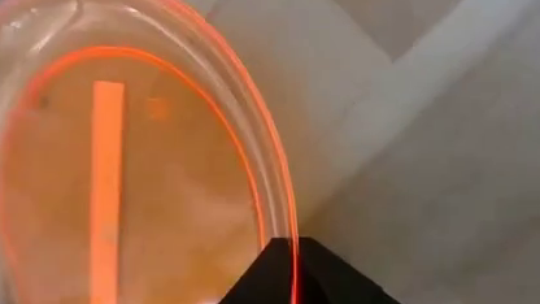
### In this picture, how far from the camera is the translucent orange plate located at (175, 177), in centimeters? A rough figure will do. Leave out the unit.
13

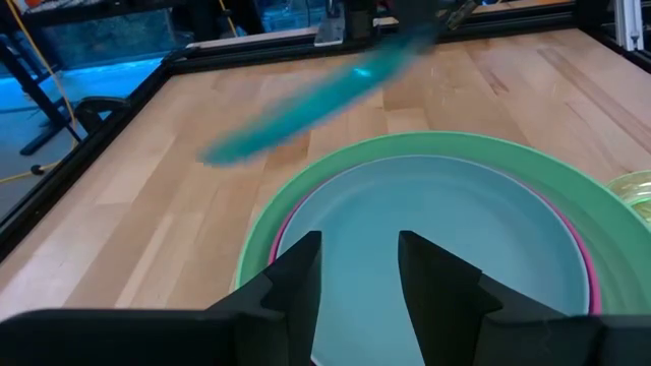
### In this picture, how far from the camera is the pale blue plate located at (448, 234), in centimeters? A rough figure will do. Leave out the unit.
25

